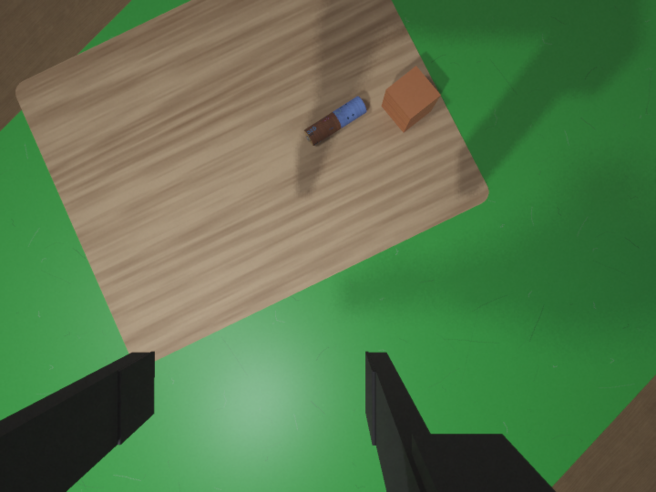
real distance the cube at column 410, row 98 to the spot at pixel column 563, row 359: 0.23 m
depth of the battery at column 335, row 120: 0.29 m
measured depth of the cube at column 410, row 98: 0.27 m
distance from the battery at column 335, row 120 to the spot at pixel column 212, row 360: 0.21 m
sensor-to-spot at pixel column 322, row 318 distance: 0.29 m
